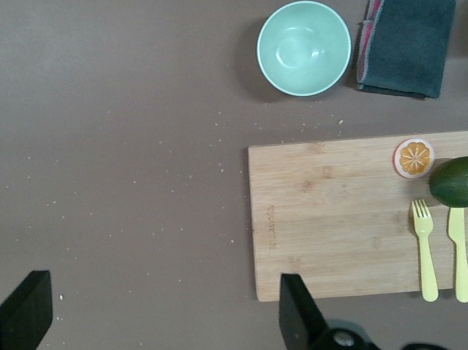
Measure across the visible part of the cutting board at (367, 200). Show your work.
Actual span ≈ 23.6 cm
Edges: (363, 138), (373, 293)
Span in the image = √((373 - 363)² + (293 - 138)²) = 155 px
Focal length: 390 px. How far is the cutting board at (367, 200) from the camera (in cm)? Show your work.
Distance = focal length · actual span / span in the image = 390 · 23.6 / 155 = 59.4 cm
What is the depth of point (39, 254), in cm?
59.9
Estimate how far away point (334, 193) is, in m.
0.56
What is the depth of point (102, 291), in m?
0.60
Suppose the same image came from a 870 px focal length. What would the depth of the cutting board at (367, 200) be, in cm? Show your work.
Distance = focal length · actual span / span in the image = 870 · 23.6 / 155 = 132.5 cm
